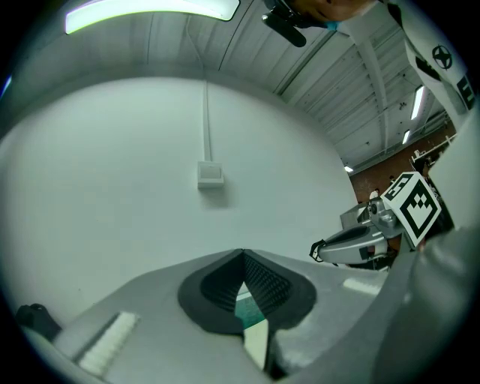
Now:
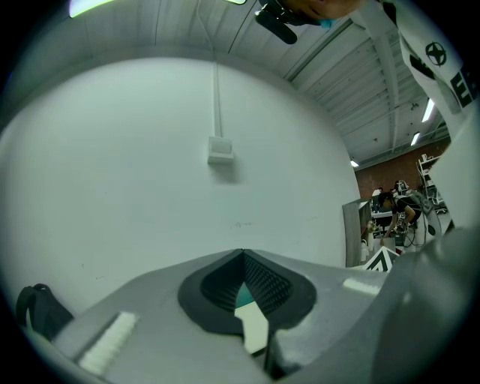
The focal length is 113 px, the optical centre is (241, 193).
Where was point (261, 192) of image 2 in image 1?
[254, 213]
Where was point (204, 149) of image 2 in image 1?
[194, 174]
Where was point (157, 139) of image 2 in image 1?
[146, 165]
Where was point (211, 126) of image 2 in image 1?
[200, 149]
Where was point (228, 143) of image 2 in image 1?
[217, 167]
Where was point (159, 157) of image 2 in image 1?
[149, 184]
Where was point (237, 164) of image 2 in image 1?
[228, 187]
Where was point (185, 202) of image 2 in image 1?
[176, 230]
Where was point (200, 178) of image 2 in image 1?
[191, 205]
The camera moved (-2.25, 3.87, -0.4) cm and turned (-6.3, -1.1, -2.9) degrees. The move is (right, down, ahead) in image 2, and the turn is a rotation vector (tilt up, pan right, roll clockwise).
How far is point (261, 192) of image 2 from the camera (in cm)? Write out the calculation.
Same point in image 1: (254, 213)
Lens distortion: small
Corrected for the turn = (254, 213) rotated by (6.3, 1.1, 2.9) degrees = (255, 201)
Parallax in y = 201 − 192 = 9 px, too small to triangulate
Depth by eye ≈ 44.1 cm
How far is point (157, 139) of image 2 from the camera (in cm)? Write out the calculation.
Same point in image 1: (146, 165)
Lens distortion: too large to triangulate
Depth by eye ≈ 31.2 cm
